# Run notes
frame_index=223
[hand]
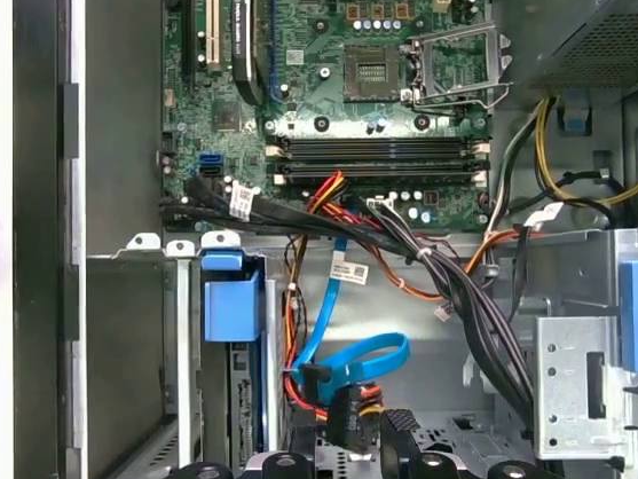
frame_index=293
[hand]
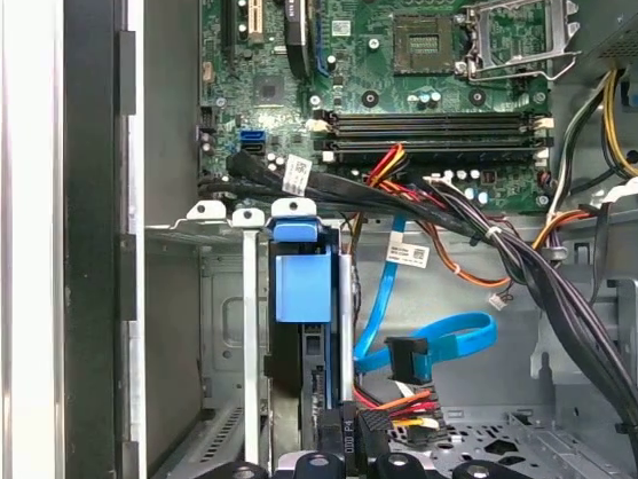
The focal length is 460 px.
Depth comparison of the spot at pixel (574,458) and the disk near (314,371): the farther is the spot at pixel (574,458).
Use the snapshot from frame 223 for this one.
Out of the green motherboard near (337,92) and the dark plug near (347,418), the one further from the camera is the green motherboard.
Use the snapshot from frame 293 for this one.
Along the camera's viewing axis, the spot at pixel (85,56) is 16.6 cm out.
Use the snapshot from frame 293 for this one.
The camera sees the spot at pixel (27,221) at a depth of 16.3 cm.
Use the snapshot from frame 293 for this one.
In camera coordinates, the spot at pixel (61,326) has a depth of 16.1 cm.
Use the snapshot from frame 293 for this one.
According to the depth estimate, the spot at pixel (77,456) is 15.7 cm from the camera.
